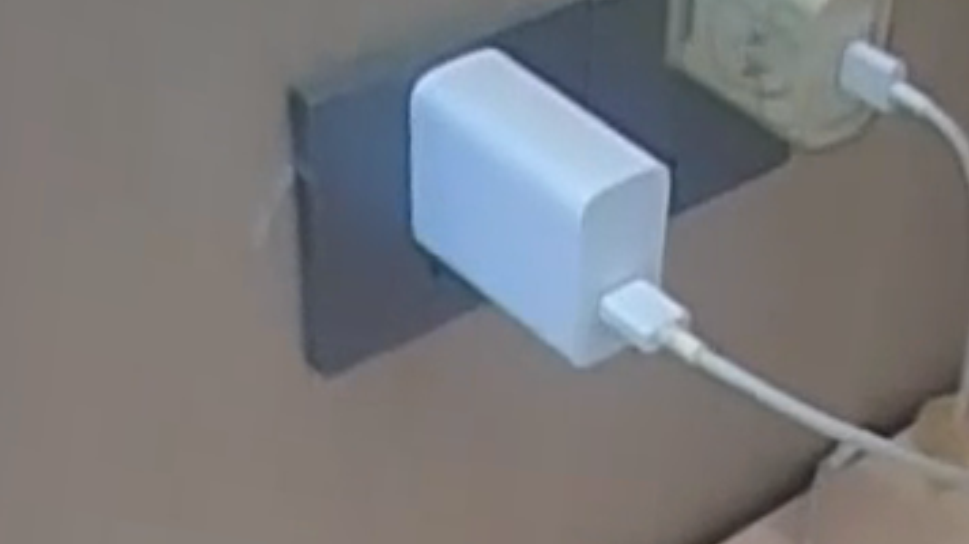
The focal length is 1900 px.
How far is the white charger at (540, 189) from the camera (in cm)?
46.1
